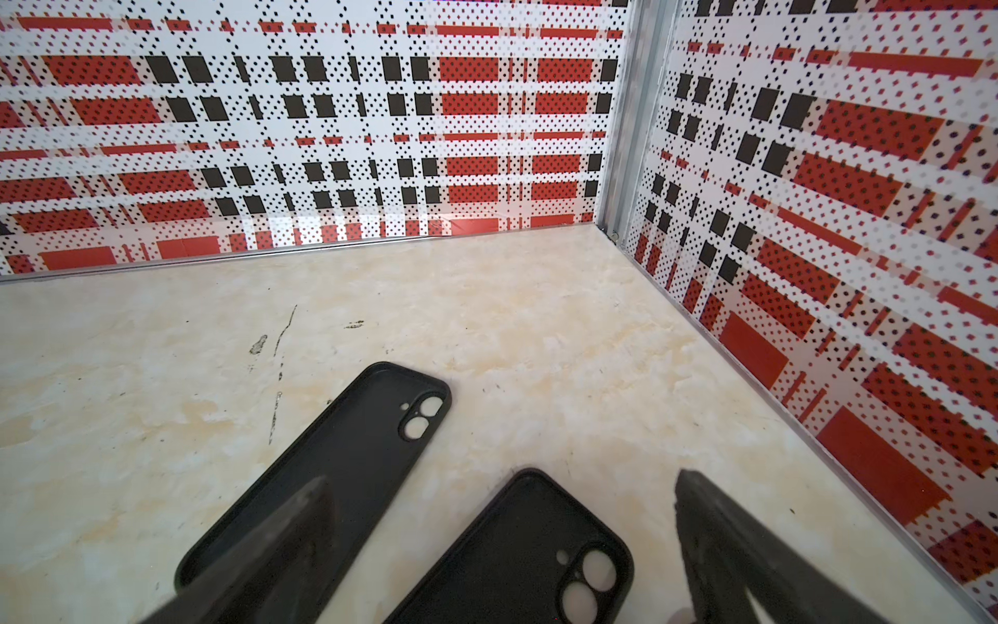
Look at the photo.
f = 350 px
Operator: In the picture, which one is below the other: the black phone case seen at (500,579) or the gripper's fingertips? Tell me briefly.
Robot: The black phone case seen at (500,579) appears below the gripper's fingertips in the picture.
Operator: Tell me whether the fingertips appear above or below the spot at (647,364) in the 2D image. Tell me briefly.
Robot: In the 2D image, the fingertips are below the spot at (647,364).
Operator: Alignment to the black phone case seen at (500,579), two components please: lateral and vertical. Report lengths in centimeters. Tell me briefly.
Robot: Correction is 0.1 cm to the left and 10.1 cm down.
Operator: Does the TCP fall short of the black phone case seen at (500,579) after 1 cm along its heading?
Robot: yes
